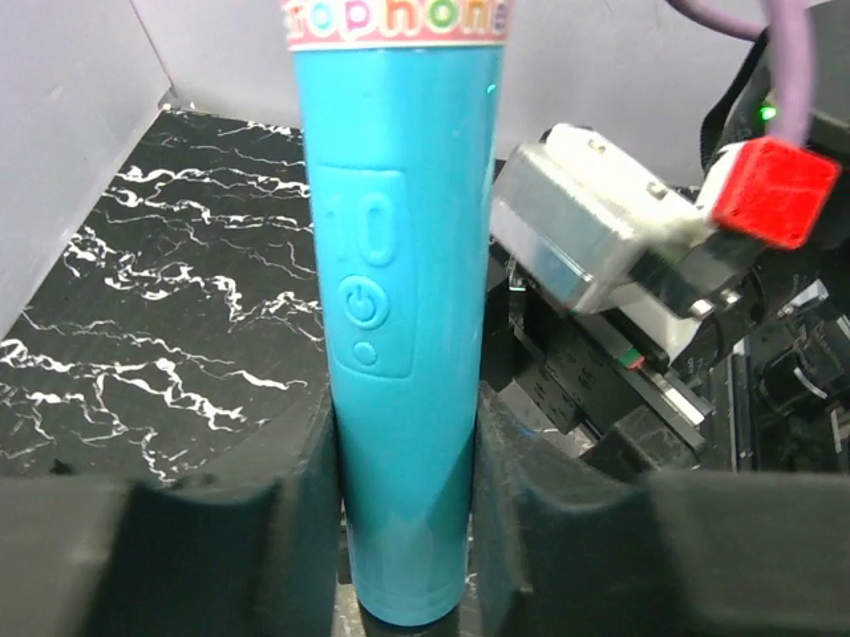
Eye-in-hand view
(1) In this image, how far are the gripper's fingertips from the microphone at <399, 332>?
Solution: about 57 millimetres
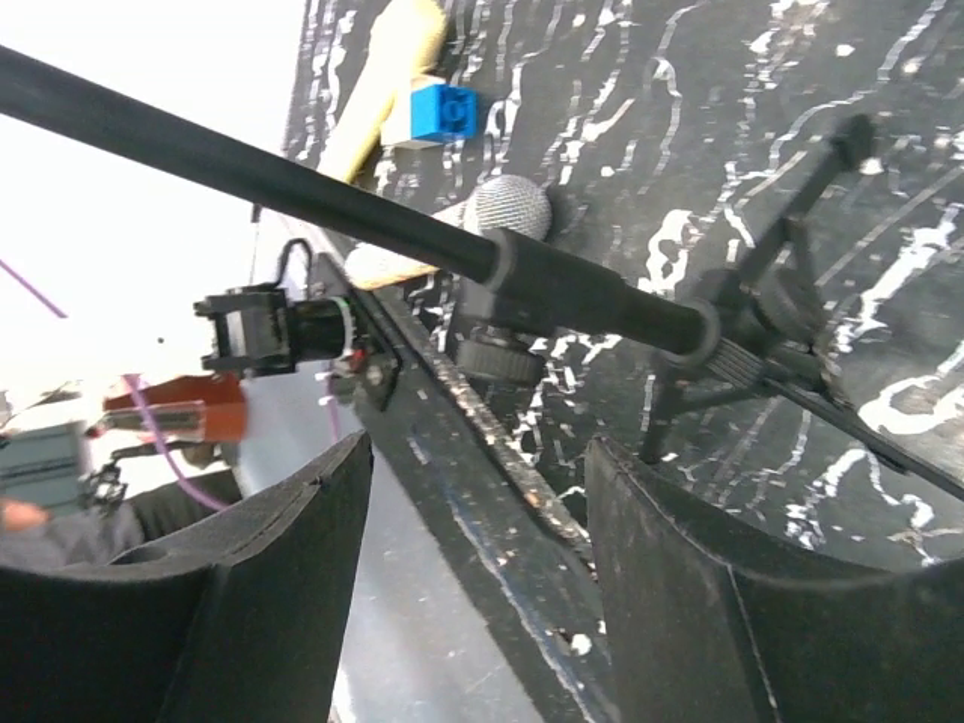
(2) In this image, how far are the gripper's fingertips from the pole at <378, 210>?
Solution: about 62 millimetres
